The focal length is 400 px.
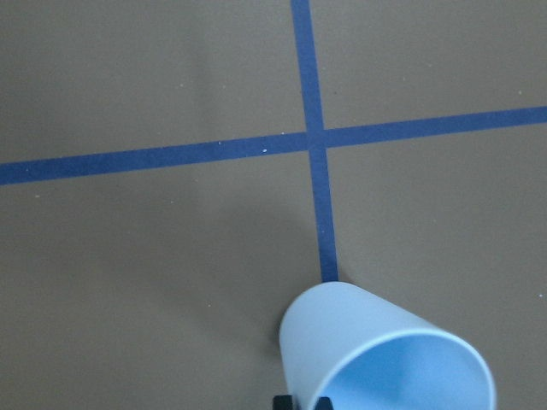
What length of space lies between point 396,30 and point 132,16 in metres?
0.136

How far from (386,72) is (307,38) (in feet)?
0.155

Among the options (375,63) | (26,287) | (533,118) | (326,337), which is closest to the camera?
(326,337)

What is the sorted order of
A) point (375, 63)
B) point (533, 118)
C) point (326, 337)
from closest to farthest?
point (326, 337) → point (375, 63) → point (533, 118)

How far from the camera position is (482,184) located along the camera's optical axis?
23.5 centimetres

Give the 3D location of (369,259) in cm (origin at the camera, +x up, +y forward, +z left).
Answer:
(-3.0, 22.6, -5.5)

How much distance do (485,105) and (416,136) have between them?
0.047 m

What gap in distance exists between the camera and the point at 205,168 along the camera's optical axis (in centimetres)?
20.3

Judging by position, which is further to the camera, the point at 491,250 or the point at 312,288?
the point at 491,250

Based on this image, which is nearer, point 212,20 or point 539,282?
point 212,20

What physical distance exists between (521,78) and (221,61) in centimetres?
17.5

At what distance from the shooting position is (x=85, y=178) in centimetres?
19.2

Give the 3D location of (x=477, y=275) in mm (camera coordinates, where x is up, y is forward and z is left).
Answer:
(-42, 241, -124)

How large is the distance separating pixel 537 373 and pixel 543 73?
191 mm

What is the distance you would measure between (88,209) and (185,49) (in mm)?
92

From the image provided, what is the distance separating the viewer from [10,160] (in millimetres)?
185

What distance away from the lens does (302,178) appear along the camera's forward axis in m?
0.213

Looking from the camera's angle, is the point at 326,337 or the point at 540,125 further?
the point at 540,125

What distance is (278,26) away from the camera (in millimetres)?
202

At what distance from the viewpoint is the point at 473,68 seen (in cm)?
22.6

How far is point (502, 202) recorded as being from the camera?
23.9 cm

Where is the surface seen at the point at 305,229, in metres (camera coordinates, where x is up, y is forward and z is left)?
(-0.012, 0.216, -0.017)

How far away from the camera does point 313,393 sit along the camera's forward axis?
0.144m
